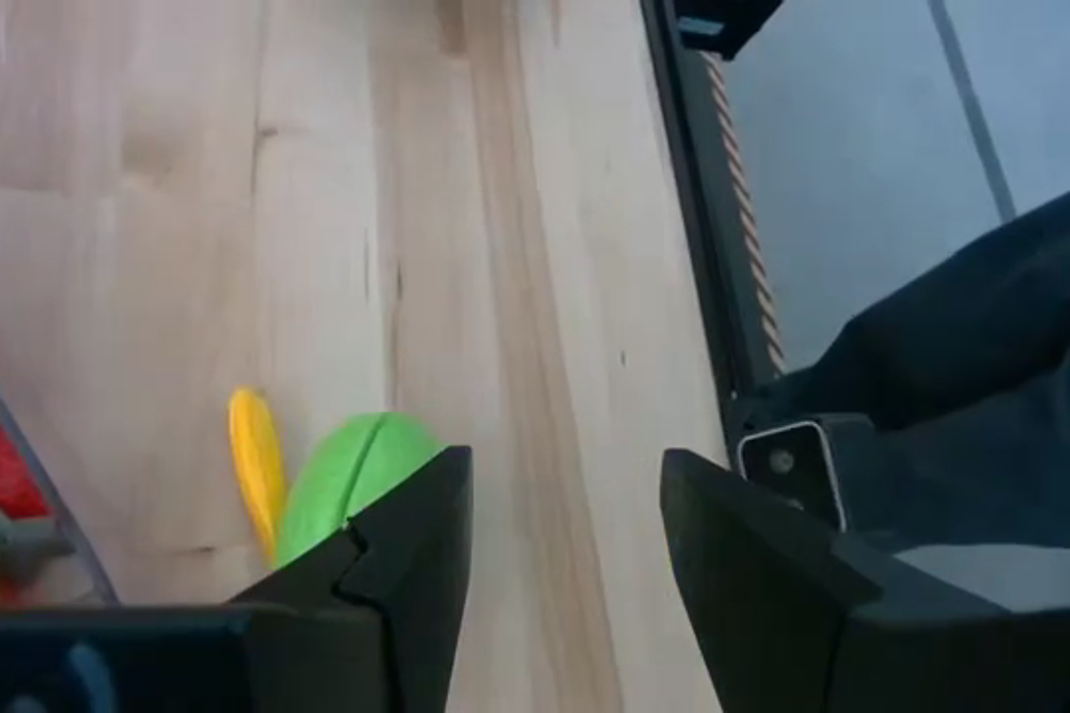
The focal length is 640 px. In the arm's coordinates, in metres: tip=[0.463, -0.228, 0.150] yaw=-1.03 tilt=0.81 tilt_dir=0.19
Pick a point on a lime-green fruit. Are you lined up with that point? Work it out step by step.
Lime-green fruit: at (347, 486)
Spot straight below the gripper: (416, 553)
Gap right in the picture ~ -0.029 m
Gap up in the picture ~ 0.013 m
Picture right, in the arm's axes = (cos(yaw), sin(yaw)) = (cos(-1.03), sin(-1.03)) = (0.515, -0.857)
Picture up, in the arm's axes = (-sin(yaw), cos(yaw)) = (0.857, 0.515)
Move = gap right * picture right + gap up * picture up = -0.029 * (0.515, -0.857) + 0.013 * (0.857, 0.515) = (-0.004, 0.032) m
Goal = tip + move = (0.463, -0.228) + (-0.004, 0.032) = (0.459, -0.196) m
Length of the move = sqrt((-0.004)**2 + 0.032**2) = 0.032 m
Lined up (within 0.02 m)? 0.032 >= 0.02, so no
